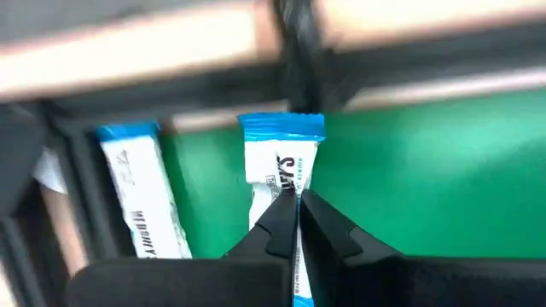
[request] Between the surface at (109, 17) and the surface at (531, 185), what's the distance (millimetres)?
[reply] 195 millimetres
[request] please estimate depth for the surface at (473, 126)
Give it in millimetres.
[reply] 118 millimetres
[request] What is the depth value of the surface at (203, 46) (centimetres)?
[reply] 10.7 centimetres
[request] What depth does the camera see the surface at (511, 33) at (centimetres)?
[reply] 10.0 centimetres
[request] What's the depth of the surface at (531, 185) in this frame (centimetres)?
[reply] 12.2 centimetres
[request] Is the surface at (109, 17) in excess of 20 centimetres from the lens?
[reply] No
